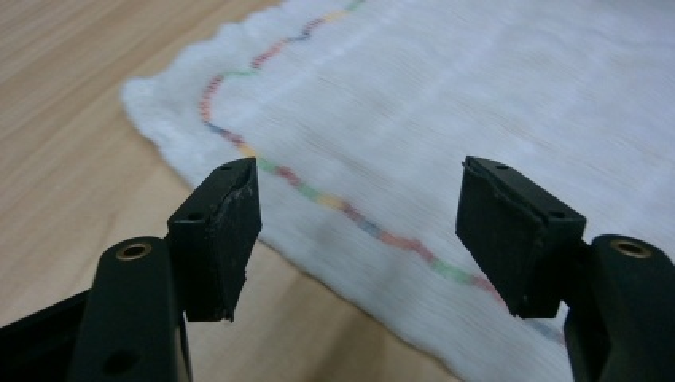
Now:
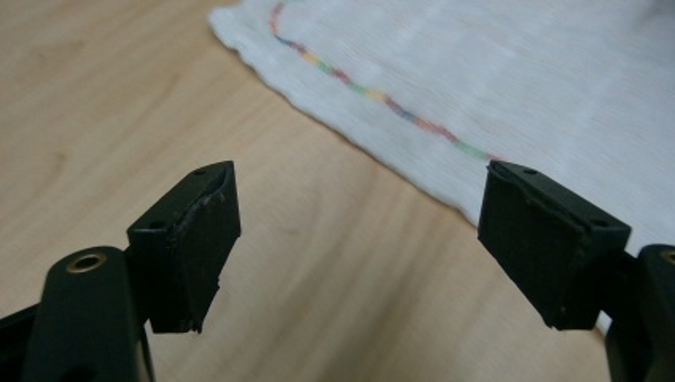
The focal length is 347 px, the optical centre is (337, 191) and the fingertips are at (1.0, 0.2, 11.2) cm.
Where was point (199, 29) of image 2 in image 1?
[111, 116]
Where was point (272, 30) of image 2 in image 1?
[202, 115]
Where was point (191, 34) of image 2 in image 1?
[98, 119]
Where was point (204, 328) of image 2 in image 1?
out of view
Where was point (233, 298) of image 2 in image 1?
out of view
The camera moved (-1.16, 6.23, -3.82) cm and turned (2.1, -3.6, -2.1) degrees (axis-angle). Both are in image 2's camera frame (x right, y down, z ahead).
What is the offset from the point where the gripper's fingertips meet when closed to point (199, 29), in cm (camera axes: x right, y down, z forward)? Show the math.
In image 1: (111, 116)
Lens distortion: small
Corrected for the turn = (111, 116) rotated by (-2.1, 3.6, 2.1) degrees = (145, 124)
Parallax in y = 124 - 29 = 95 px
Pixels from centre = 124 - 191 = -67 px
Depth = (focal length * move down - pixels from centre * move ahead) / parallax = (347 * 6.23 - (-67) * (-3.82)) / 95 = (2161.81 - 255.94) / 95 = 1905.87 / 95 = 20.1 cm
Right of the camera = (x - centre x) * depth / focal length = (199 - 337) * 20.1 / 347 = -8.0 cm
Down from the camera = (y - centre y) * depth / focal length = (29 - 191) * 20.1 / 347 = -9.4 cm
From the fingertips = (right, down, depth) - fingertips = (-8.0, -9.4, 20.1) - (1.0, 0.2, 11.2) = (-9.0, -9.6, 8.9) cm
Between the fingers? no
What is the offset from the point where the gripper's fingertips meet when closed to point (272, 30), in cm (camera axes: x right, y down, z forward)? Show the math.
In image 1: (202, 115)
Lens distortion: small
Corrected for the turn = (202, 115) rotated by (-2.1, 3.6, 2.1) degrees = (230, 125)
Parallax in y = 125 - 30 = 95 px
Pixels from centre = 125 - 191 = -66 px
Depth = (focal length * move down - pixels from centre * move ahead) / parallax = (347 * 6.23 - (-66) * (-3.82)) / 95 = (2161.81 - 252.12) / 95 = 1909.69 / 95 = 20.1 cm
Right of the camera = (x - centre x) * depth / focal length = (272 - 337) * 20.1 / 347 = -3.8 cm
Down from the camera = (y - centre y) * depth / focal length = (30 - 191) * 20.1 / 347 = -9.3 cm
From the fingertips = (right, down, depth) - fingertips = (-3.8, -9.3, 20.1) - (1.0, 0.2, 11.2) = (-4.8, -9.5, 8.9) cm
Between the fingers? no
